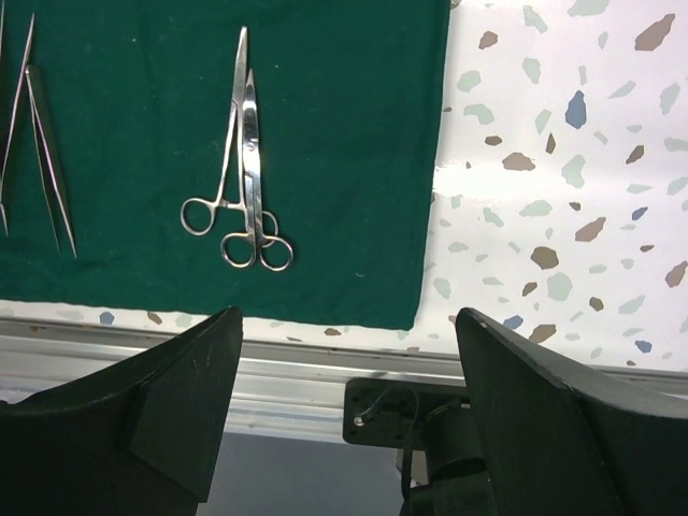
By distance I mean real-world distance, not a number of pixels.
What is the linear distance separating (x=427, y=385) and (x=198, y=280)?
206mm

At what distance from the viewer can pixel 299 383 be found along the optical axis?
14.56 inches

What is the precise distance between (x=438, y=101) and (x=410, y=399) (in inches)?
9.30

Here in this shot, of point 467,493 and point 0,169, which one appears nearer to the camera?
point 467,493

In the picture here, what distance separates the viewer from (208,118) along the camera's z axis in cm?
27.2

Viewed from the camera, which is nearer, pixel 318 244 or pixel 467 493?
pixel 467 493

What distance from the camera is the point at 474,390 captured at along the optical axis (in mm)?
126

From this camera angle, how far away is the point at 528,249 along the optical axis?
0.987 feet

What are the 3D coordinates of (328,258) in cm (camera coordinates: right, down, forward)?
(-1.8, -0.5, 31.0)

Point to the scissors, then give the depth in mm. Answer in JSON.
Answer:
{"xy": [247, 159], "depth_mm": 281}

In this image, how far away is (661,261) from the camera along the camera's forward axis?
0.30m

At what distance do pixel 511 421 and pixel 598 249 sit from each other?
24.6 centimetres

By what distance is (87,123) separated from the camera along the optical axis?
27.9cm

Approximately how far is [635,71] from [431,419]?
278 mm

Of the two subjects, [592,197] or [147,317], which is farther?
[147,317]

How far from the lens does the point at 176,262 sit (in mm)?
320

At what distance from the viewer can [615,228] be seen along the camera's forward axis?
0.949ft

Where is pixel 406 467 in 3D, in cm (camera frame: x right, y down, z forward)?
(4.2, 15.8, 32.8)
